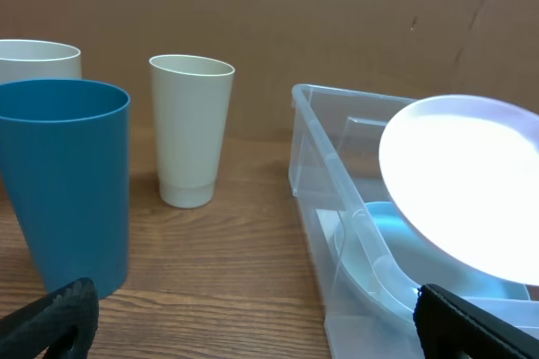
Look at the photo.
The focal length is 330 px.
Taken left-right from the claw, the white round plate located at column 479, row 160 is located 19.8 cm right.
The arm's lateral step to align the jaws with the container located at column 343, row 116 is 12.5 cm right.
The fingertips would draw even with the white round plate after a forward move of 19.7 cm.
The remaining forward travel before the fingers are even with the container located at column 343, row 116 is 40.6 cm.
